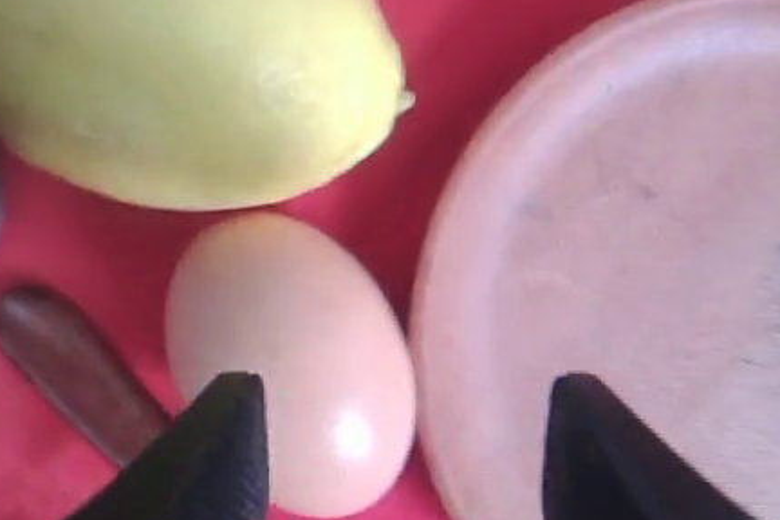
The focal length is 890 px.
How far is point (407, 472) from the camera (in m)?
0.19
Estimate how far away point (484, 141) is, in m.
0.17
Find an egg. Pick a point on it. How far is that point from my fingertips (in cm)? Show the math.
Where the fingertips would meet: at (413, 440), depth ≈ 12.0 cm
Egg: at (295, 362), depth ≈ 14.7 cm
Forward = object depth - fingertip depth = 14.7 - 12.0 = 2.7 cm
Right of the fingertips ≈ -1.9 cm
Down from the fingertips ≈ -0.5 cm
Straight-line distance = sqrt(forward^2 + right^2 + down^2) = sqrt(2.7^2 + (-1.9)^2 + (-0.5)^2) = 3.3 cm
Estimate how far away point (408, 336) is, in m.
0.17
